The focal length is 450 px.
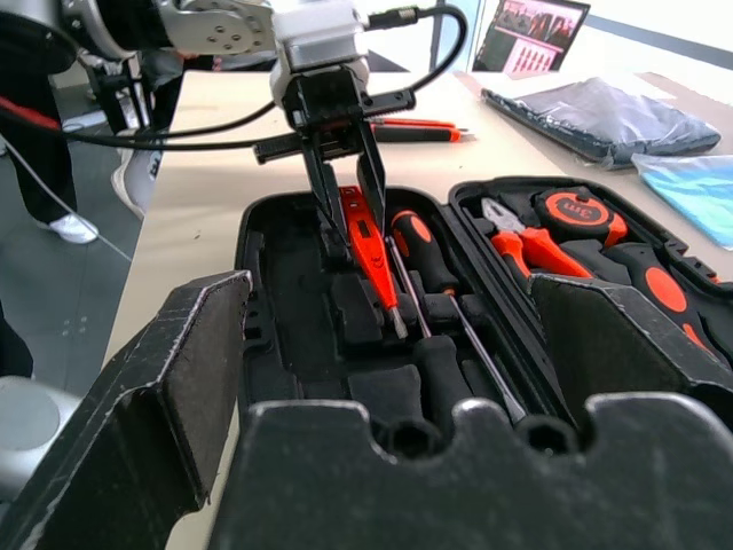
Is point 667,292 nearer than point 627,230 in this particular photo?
Yes

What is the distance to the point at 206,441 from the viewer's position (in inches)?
2.72

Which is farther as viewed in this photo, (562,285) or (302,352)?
(302,352)

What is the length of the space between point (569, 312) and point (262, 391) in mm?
154

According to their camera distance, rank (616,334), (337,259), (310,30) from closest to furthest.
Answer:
(616,334), (310,30), (337,259)

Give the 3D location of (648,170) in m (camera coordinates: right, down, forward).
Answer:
(0.294, -0.104, 0.459)

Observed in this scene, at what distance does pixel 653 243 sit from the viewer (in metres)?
0.315

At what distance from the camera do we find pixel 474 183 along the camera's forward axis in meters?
0.369

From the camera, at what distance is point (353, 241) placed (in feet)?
0.909

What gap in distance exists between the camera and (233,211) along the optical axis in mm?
366

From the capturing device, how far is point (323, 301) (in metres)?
0.274

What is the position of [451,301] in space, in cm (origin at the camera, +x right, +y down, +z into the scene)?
(5.2, 1.7, 25.9)

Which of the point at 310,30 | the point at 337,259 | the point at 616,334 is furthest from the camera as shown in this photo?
the point at 337,259

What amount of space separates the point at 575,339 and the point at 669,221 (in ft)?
1.304

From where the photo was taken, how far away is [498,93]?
58.8 centimetres

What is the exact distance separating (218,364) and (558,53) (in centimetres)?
99.0

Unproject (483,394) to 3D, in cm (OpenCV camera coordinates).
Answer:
(5.9, 5.9, 21.7)

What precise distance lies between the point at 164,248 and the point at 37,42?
15.2cm

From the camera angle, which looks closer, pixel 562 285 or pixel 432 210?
pixel 562 285

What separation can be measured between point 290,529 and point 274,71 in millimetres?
269

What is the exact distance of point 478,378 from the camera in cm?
22.5

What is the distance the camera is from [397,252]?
0.968ft

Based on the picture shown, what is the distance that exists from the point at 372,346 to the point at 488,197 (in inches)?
7.43
